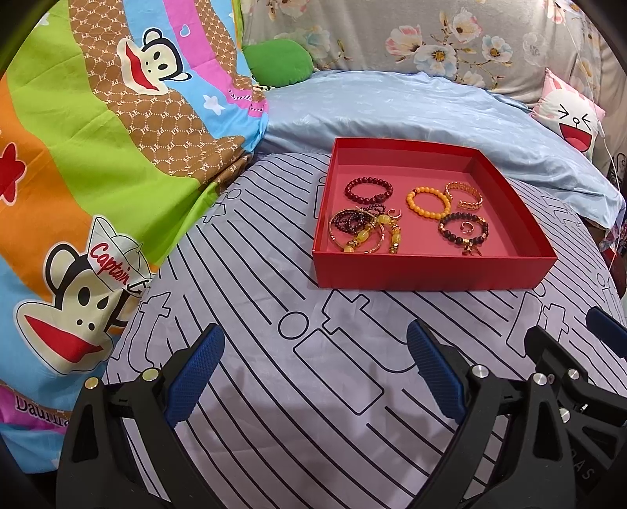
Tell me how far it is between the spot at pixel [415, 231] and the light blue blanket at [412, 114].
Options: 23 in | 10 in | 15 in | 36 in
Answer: 15 in
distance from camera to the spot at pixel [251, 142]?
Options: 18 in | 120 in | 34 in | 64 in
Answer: 18 in
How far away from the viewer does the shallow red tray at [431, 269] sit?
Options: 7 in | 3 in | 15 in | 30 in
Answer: 7 in
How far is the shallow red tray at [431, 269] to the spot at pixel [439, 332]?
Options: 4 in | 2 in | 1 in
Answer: 2 in
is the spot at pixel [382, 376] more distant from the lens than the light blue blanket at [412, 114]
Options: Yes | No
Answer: No
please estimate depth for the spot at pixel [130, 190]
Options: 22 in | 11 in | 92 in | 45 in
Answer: 11 in
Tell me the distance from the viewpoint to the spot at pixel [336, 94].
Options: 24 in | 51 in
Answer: 24 in
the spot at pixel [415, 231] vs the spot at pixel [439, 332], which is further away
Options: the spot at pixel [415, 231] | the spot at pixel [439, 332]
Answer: the spot at pixel [415, 231]
